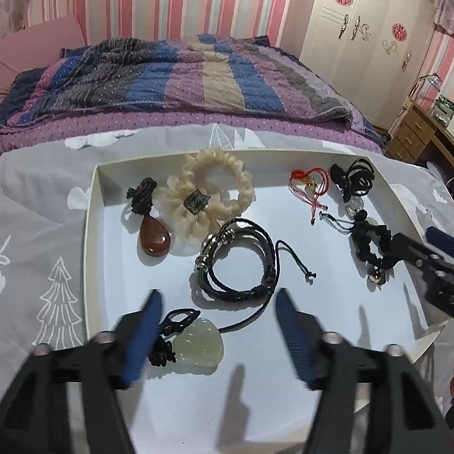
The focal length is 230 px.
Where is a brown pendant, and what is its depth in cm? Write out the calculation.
Pixel: (154, 237)
Edge pixels: (151, 256), (158, 220)
Apparent size = sqrt((158 - 151)^2 + (256 - 220)^2) = 37 px
Real size ≈ 2.9 cm
Depth = focal length * real size / apparent size = 230 * 2.9 / 37 = 18.0 cm
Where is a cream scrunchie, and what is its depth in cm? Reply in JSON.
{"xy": [191, 227], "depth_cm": 18.2}
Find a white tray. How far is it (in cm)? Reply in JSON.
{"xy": [190, 425], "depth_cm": 11.5}
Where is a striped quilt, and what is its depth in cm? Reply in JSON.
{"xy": [206, 73], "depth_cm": 94.2}
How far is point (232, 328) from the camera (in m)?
0.15
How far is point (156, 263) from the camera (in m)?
0.17
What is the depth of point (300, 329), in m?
0.08
